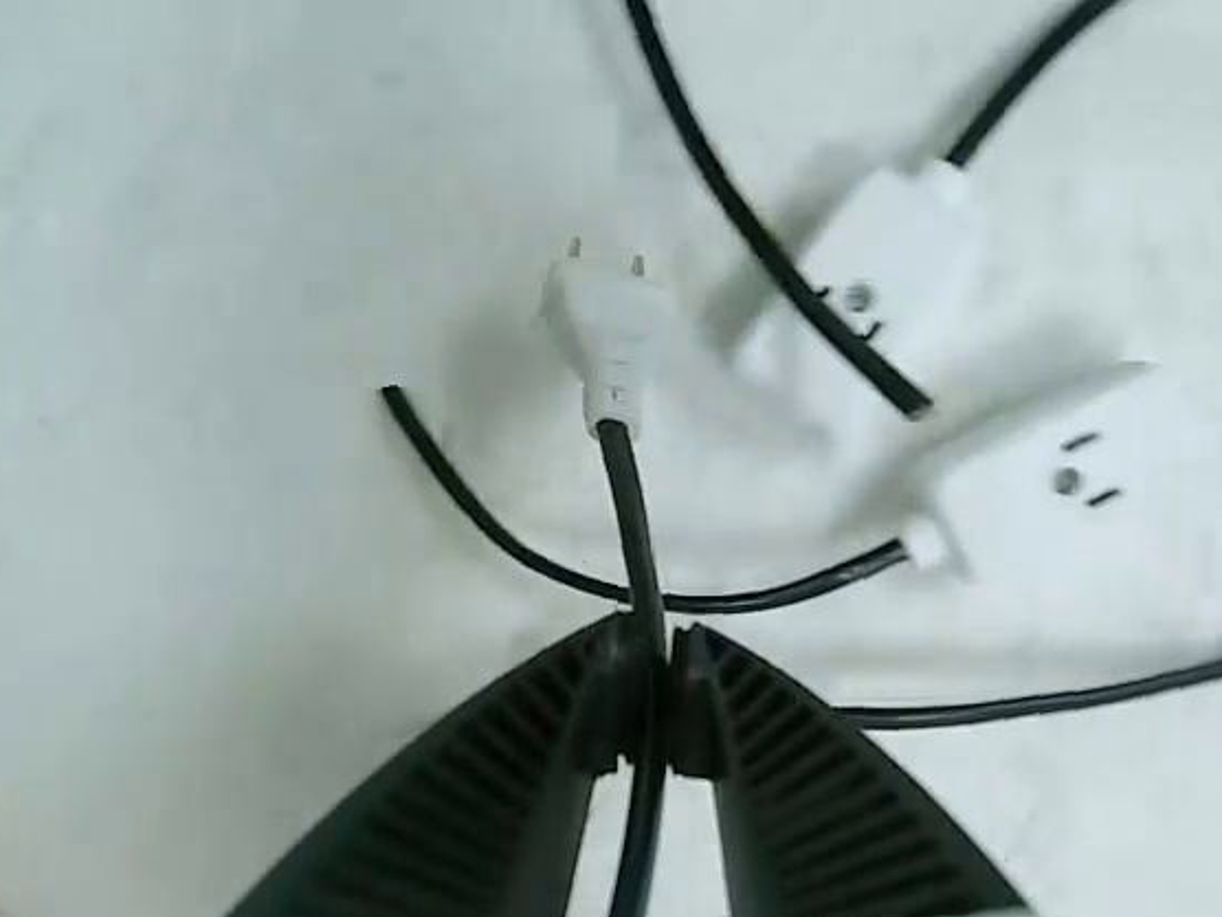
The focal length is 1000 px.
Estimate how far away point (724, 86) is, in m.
0.214
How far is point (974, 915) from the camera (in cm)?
8.2
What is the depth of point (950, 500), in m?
0.195
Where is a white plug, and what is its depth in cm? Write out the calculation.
Pixel: (1080, 478)
Endpoints: (918, 562), (1206, 430)
Apparent size = sqrt((1206 - 918)^2 + (562 - 430)^2) = 317 px
True size: about 6.7 cm
Distance from the camera = focal length * true size / apparent size = 1000 * 6.7 / 317 = 21.1 cm
